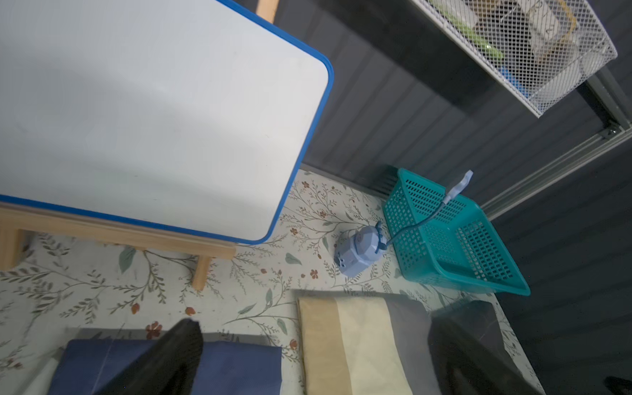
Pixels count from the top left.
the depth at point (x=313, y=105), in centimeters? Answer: 23.8
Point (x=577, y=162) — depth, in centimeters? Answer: 65.0
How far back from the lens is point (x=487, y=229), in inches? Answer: 26.8
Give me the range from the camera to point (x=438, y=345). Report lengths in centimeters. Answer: 9.1
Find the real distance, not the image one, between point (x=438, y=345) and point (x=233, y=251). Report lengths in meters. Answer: 0.231
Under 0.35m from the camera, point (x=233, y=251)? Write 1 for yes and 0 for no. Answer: 1
